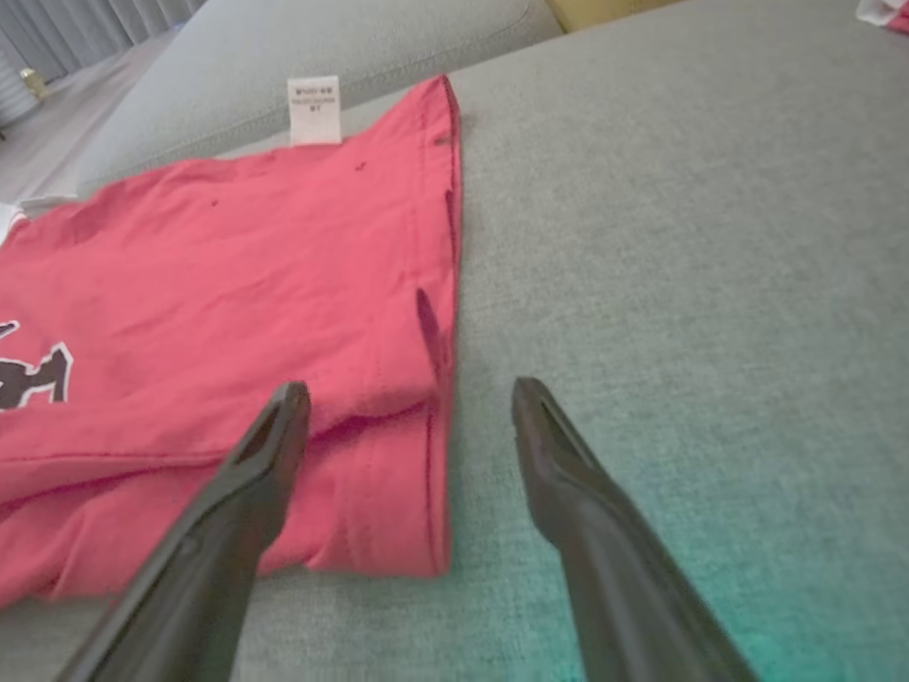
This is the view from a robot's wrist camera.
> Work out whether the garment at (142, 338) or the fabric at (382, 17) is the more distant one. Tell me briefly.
My answer is the fabric.
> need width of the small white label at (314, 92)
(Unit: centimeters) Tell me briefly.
It's about 2.5 centimeters across.
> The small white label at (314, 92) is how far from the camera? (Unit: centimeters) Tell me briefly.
24.8 centimeters, roughly.
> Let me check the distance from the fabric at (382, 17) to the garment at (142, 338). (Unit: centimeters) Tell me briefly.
Best guess: 45.9 centimeters.
